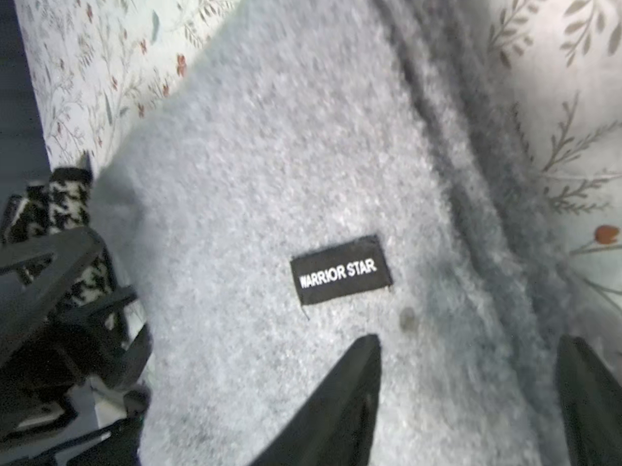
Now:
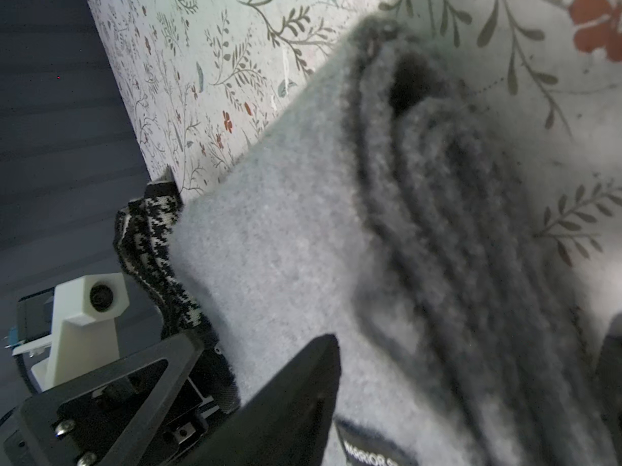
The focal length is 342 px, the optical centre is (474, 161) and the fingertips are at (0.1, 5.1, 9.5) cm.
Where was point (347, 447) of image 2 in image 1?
[302, 279]
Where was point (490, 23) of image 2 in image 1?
out of view
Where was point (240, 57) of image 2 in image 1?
out of view
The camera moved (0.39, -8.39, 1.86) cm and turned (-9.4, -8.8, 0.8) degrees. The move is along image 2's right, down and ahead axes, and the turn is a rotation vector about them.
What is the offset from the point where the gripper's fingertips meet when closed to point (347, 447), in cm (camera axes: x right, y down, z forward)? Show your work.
Same point in image 1: (302, 279)
Lens distortion: small
Without the rotation = (302, 279) rotated by (9.4, 8.8, -0.8) degrees = (370, 216)
Parallax in y = 216 - 447 = -231 px
Pixels from centre = 216 - 161 = 55 px
Depth = (focal length · move down - pixels from centre · move ahead) / parallax = (342 · (-8.39) - 55 · 1.86) / (-231) = (-2869.38 - 102.3) / (-231) = -2971.68 / (-231) = 12.9 cm
Right of the camera ≈ -4.8 cm
Down from the camera ≈ 10.1 cm
Offset = (right, down, depth) - fingertips = (-4.8, 10.1, 12.9) - (0.1, 5.1, 9.5) = (-4.9, 5.0, 3.4) cm
Between the fingers? no
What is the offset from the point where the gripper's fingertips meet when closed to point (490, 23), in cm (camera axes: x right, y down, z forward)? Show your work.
Same point in image 1: out of view, so can't triangulate
Depth by eye ≈ 9.9 cm
Right of the camera ≈ 0.5 cm
Down from the camera ≈ -3.8 cm
Offset = (right, down, depth) - fingertips = (0.5, -3.8, 9.9) - (0.1, 5.1, 9.5) = (0.4, -8.9, 0.4) cm
Between the fingers? no
